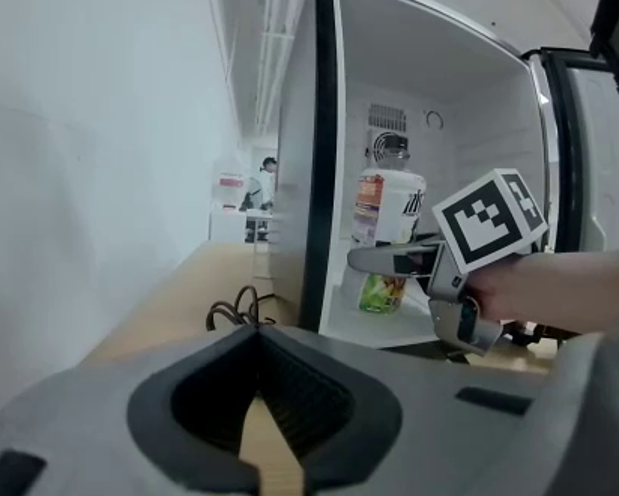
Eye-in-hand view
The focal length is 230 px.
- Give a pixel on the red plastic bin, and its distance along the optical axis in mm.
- I can't answer that: there isn't a red plastic bin in the photo.
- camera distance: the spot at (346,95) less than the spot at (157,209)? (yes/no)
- Yes
